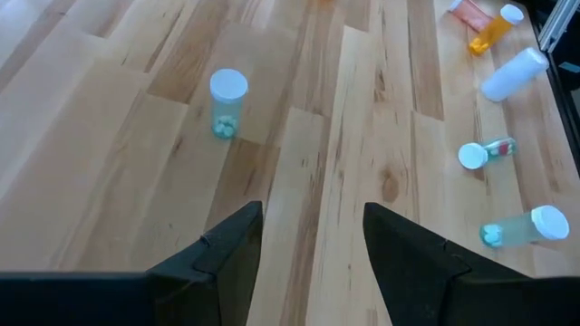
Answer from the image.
1. Does dragging the cap at (548, 218) leftward take it away from the middle of the image?
No
2. Sweeping your eyes across from the left edge, would the white bottle at (528, 63) be seen after or before the midpoint?
After
3. If the cap at (548, 218) swapped spots with whatever lies at the centre of the frame, would the centre item head right or left?
Right
4. Taking image rows numbered from the bottom, is the row of the cap at (548, 218) minus the row of the white bottle at (528, 63) negative or positive?
Negative
